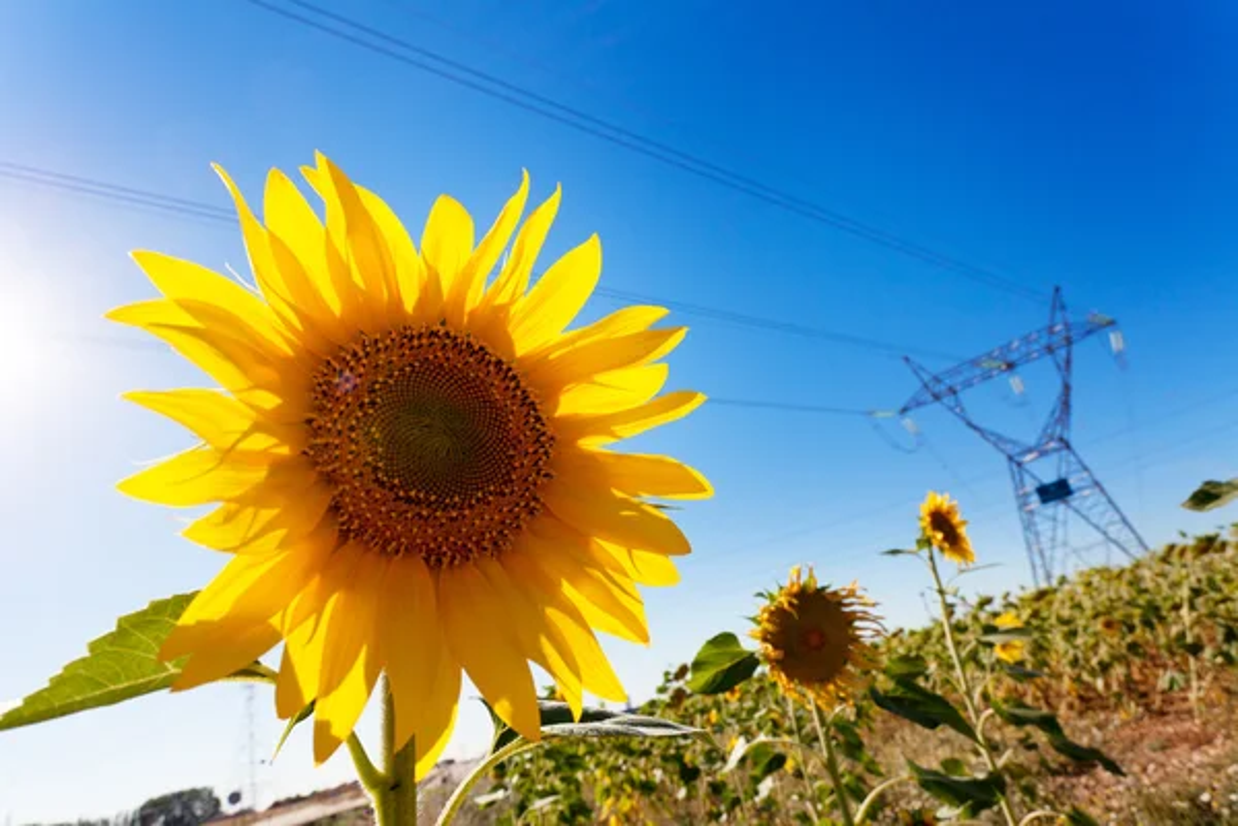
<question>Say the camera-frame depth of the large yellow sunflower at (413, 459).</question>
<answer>0.357 m.</answer>
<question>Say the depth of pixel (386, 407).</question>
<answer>0.355 m.</answer>
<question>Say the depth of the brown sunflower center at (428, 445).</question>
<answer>0.362 m.</answer>
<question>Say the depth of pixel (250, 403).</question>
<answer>0.304 m.</answer>
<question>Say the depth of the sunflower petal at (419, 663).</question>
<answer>0.302 m.</answer>
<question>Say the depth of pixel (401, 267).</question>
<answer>0.344 m.</answer>
